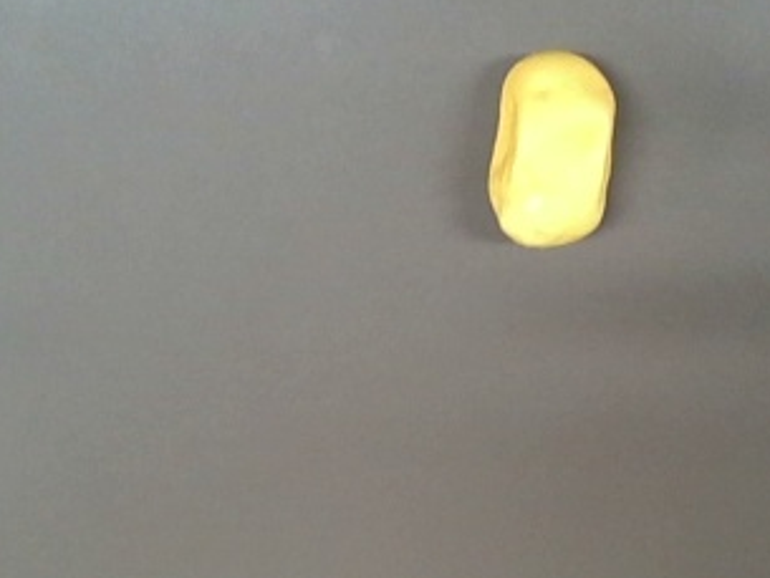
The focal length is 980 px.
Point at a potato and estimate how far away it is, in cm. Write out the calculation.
Pixel: (556, 147)
Edges: (539, 249), (567, 52)
Apparent size = √((567 − 539)² + (249 − 52)²) = 199 px
Actual size ≈ 9.4 cm
Distance = focal length × actual size ÷ apparent size = 980 × 9.4 ÷ 199 = 46.3 cm
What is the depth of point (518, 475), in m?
0.557
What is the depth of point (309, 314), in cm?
53.2
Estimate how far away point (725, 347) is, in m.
0.525
